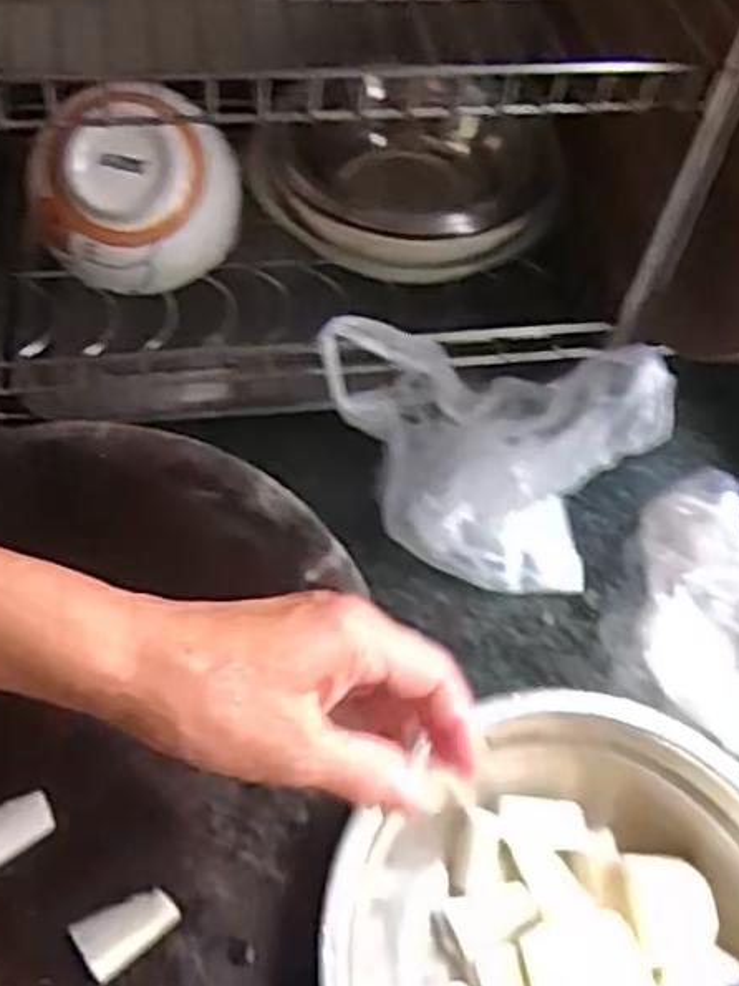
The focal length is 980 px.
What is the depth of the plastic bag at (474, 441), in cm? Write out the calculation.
Opposite edges: (328, 392), (675, 392)
True span ~ 19.1 cm
Span in pixels = 675 - 328 = 347 px
Depth = focal length * true span / span in pixels = 980 * 19.1 / 347 = 53.9 cm
